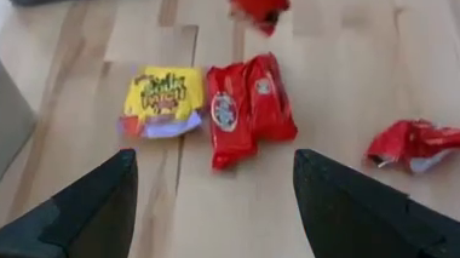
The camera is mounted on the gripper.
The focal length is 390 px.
To correct an aim that landed on the yellow candy at 164,103 when the red candy at 249,109 was the target, which way in the image should it move, right or left?
[a] left
[b] right
Answer: [b] right
If a sideways scanning beam hits the yellow candy at 164,103 after the red candy at 249,109, is it travelling toward the left or right?
[a] left
[b] right
Answer: [a] left
